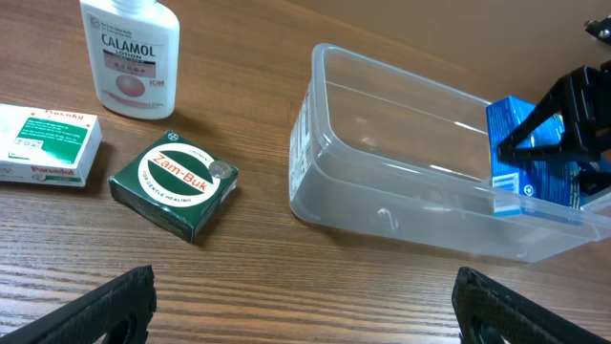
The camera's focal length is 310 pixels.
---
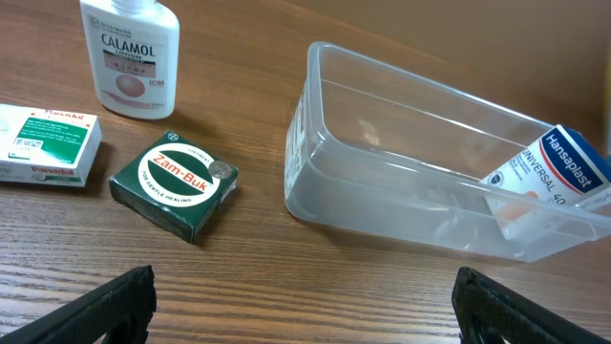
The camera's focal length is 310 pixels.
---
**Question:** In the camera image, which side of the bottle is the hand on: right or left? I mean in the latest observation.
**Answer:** Right

